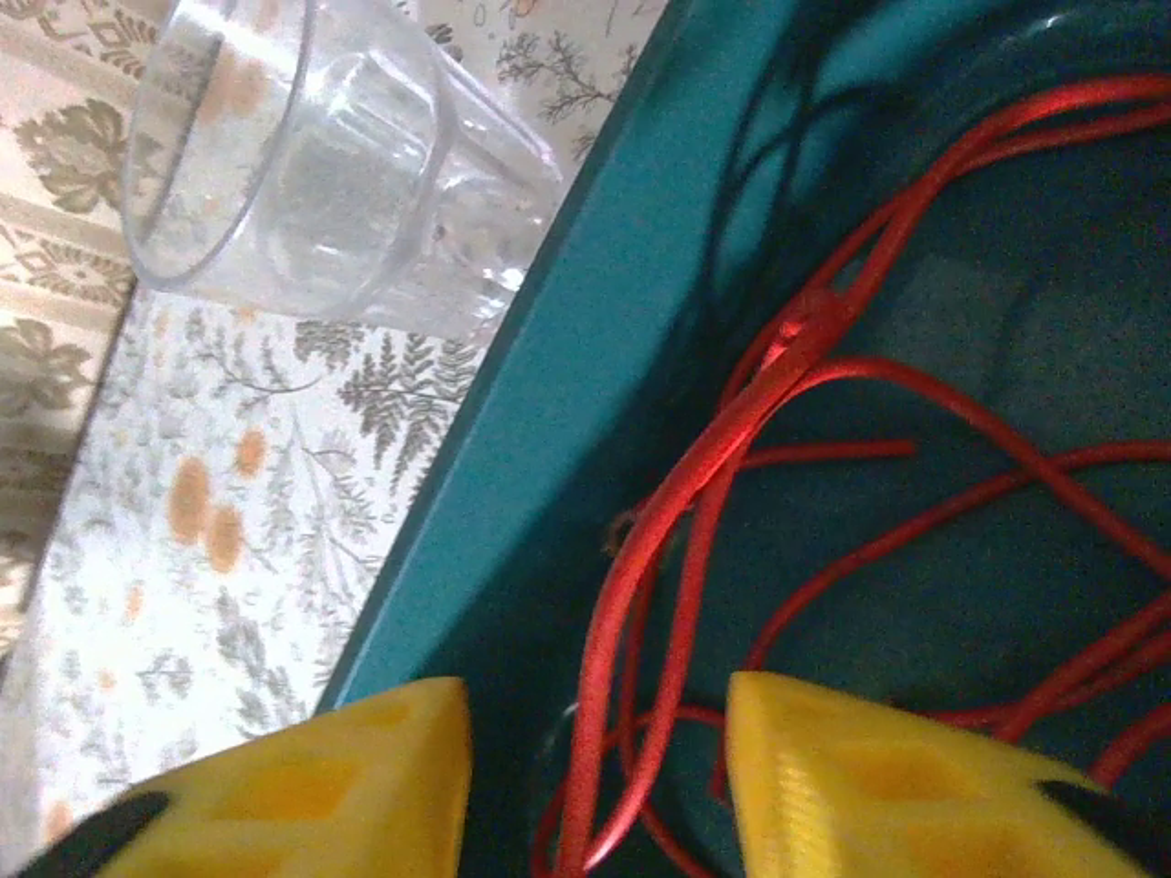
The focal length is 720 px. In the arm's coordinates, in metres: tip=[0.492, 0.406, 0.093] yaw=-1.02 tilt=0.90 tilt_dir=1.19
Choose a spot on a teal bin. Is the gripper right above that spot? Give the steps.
Teal bin: pixel (604, 275)
Spot straight below the gripper: (794, 673)
Gap right in the image ≈ -0.005 m
Gap up in the image ≈ 0.068 m
Image right, in the arm's axes = (cos(yaw), sin(yaw)) = (cos(-1.02), sin(-1.02)) = (0.523, -0.852)
Image up, in the arm's axes = (-sin(yaw), cos(yaw)) = (0.852, 0.523)
Move = gap right · image right + gap up · image up = -0.005 · (0.523, -0.852) + 0.068 · (0.852, 0.523) = (0.055, 0.040) m
New position = tip + move = (0.492, 0.406) + (0.055, 0.040) = (0.547, 0.446) m
Distance to move = √(0.055² + 0.040²) = 0.068 m
Lined up (within 0.02 m)? 0.068 ≥ 0.02, so no
